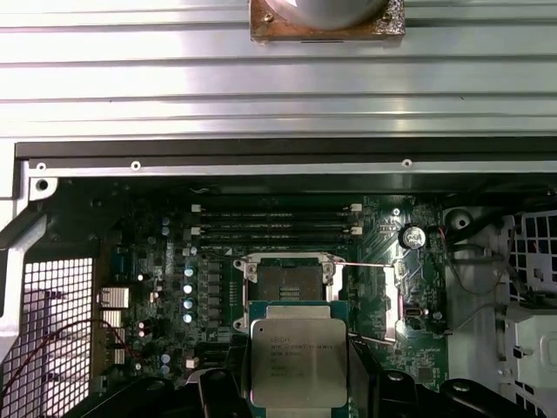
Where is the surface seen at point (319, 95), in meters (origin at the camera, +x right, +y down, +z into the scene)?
(0.042, -0.119, 0.348)

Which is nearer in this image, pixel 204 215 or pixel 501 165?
pixel 501 165

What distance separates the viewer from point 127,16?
356 mm

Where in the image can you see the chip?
[298, 357]

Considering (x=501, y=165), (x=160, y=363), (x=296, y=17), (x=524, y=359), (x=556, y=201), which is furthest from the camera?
(x=296, y=17)

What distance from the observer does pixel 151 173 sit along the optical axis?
6.88 inches

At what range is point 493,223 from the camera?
1.087ft

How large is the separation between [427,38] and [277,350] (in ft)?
1.142

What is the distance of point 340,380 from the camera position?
143 millimetres

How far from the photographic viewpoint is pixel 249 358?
0.144m

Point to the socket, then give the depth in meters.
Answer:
(287, 279), 0.313 meters

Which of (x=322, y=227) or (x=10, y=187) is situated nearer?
(x=10, y=187)

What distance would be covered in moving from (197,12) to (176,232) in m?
0.230

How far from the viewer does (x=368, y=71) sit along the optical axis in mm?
349

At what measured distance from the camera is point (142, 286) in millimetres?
315

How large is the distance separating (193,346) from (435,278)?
0.750 feet

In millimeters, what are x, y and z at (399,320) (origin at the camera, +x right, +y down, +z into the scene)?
(109, 98, 310)

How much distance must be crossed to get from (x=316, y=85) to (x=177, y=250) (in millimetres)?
213

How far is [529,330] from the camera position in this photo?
231mm
